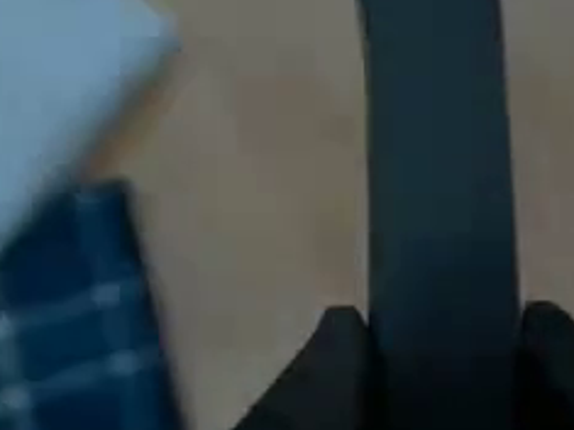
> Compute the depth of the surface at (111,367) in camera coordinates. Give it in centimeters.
20.1 centimeters
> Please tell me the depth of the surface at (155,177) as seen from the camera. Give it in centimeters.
22.3 centimeters
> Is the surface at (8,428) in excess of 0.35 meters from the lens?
Nope
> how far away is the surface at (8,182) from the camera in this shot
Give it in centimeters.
21.6 centimeters
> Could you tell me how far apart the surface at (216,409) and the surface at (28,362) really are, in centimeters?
4.9 centimeters
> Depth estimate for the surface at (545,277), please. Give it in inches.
7.6 inches
